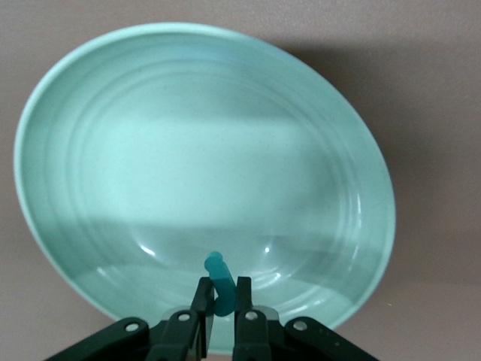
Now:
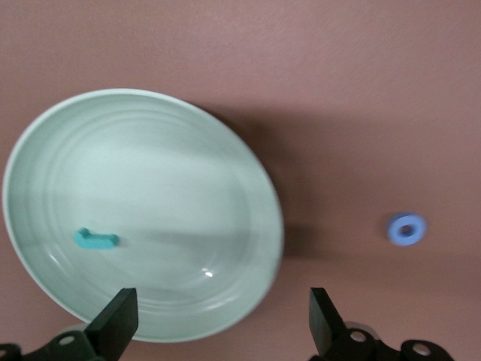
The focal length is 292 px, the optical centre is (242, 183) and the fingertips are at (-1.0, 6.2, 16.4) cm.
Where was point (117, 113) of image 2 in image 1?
[137, 71]
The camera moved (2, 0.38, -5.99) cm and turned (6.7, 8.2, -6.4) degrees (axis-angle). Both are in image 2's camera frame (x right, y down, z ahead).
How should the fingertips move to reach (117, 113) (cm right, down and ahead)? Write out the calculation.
Match in image 1: (137, 71)
Lens distortion: small
Corrected for the turn = (137, 71) rotated by (-6.7, -8.2, 6.4) degrees = (104, 90)
Parallax in y = 90 − 113 = -23 px
Pixels from centre = 90 − 183 = -93 px
Depth = (focal length × move down − pixels from centre × move ahead) / parallax = (292 × 0.38 − (-93) × (-5.99)) / (-23) = (110.96 − 557.07) / (-23) = -446.11 / (-23) = 19.4 cm
Right of the camera = (x − centre x) × depth / focal length = (117 − 242) × 19.4 / 292 = -8.3 cm
Down from the camera = (y − centre y) × depth / focal length = (113 − 183) × 19.4 / 292 = -4.7 cm
Offset = (right, down, depth) − fingertips = (-8.3, -4.7, 19.4) − (-1.0, 6.2, 16.4) = (-7.3, -10.9, 3.0) cm
Between the fingers? no
